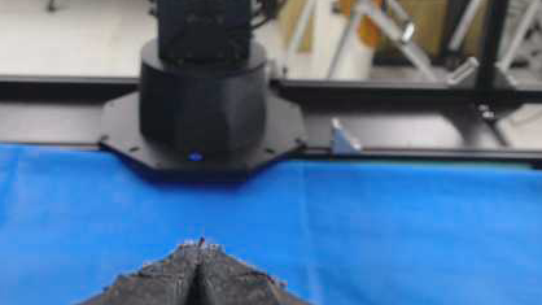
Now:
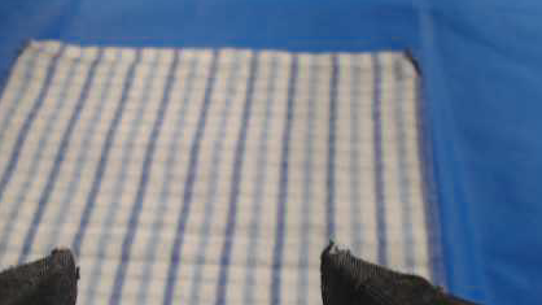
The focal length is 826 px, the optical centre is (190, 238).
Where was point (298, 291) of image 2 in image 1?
out of view
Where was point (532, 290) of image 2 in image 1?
out of view
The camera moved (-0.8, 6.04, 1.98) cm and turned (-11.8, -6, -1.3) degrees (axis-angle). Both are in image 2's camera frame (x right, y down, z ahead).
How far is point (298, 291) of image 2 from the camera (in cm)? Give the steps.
Same point in image 1: out of view, so can't triangulate
Estimated depth ≈ 41.7 cm
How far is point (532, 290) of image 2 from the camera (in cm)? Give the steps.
Same point in image 1: out of view, so can't triangulate
Estimated depth ≈ 41.2 cm
